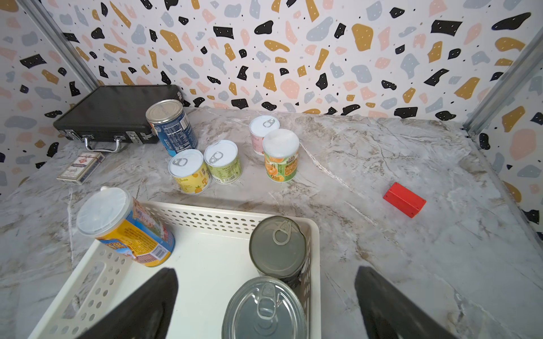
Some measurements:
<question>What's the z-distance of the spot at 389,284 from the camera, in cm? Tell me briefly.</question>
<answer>The range from the camera to the spot at 389,284 is 8.0 cm.</answer>
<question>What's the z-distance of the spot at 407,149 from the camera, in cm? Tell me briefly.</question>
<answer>The range from the camera to the spot at 407,149 is 46.7 cm.</answer>
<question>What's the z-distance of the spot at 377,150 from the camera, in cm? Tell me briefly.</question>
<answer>The range from the camera to the spot at 377,150 is 47.1 cm.</answer>
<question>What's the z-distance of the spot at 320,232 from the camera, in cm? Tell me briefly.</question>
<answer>The range from the camera to the spot at 320,232 is 35.9 cm.</answer>
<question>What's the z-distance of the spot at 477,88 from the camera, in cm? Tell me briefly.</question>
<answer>The range from the camera to the spot at 477,88 is 47.0 cm.</answer>
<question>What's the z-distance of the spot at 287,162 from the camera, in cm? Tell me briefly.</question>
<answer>The range from the camera to the spot at 287,162 is 38.8 cm.</answer>
